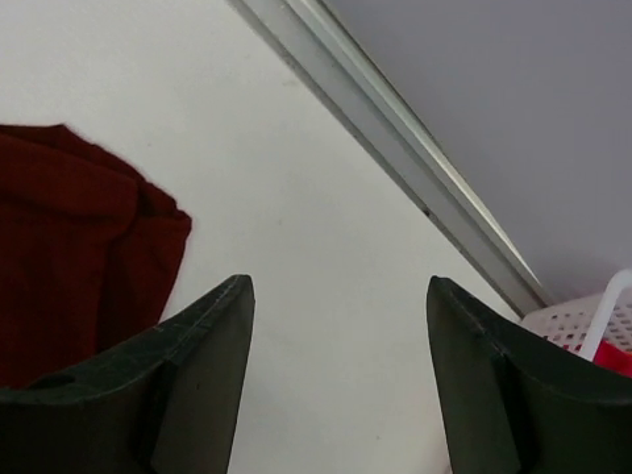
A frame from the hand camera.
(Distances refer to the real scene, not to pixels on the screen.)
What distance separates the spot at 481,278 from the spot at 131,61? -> 32.5 centimetres
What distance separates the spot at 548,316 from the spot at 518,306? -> 3.9 centimetres
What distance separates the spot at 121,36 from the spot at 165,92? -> 4.1 centimetres
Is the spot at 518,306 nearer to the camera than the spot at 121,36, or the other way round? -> the spot at 121,36
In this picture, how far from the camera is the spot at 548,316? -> 43.6 centimetres
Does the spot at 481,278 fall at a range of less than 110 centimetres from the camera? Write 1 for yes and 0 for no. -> 1
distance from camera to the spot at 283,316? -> 35.6 centimetres
